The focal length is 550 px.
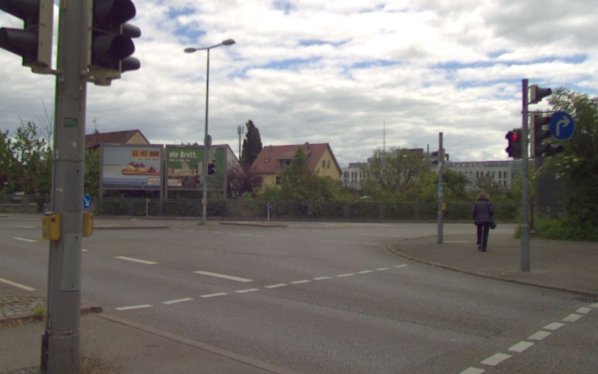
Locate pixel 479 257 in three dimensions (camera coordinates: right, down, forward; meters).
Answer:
(3.80, 1.46, 12.38)

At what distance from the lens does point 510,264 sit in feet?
37.4

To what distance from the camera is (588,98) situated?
1602 cm

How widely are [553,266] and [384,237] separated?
7.85m

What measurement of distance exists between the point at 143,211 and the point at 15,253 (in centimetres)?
2229

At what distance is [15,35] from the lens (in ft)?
12.3

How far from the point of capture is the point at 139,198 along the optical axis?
33391 millimetres

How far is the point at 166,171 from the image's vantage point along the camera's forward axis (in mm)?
34136

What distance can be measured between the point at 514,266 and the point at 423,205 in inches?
1063

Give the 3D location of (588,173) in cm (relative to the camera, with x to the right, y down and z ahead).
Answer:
(836, -41, 1716)

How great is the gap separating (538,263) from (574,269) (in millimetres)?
978

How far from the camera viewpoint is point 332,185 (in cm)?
3749

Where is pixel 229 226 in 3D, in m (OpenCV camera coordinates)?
(-2.93, 1.60, 23.00)

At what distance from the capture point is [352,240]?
56.1 feet

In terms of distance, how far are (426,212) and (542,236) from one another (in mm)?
21600

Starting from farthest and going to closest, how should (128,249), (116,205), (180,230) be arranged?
(116,205), (180,230), (128,249)

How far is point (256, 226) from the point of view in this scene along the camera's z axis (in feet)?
76.7

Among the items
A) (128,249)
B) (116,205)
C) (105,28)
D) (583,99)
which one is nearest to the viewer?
(105,28)

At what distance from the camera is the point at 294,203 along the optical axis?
35712 mm

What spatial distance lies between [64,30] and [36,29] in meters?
0.30

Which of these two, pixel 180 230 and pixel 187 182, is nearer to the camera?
pixel 180 230

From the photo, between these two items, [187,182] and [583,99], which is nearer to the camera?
[583,99]

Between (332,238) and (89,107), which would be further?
(332,238)
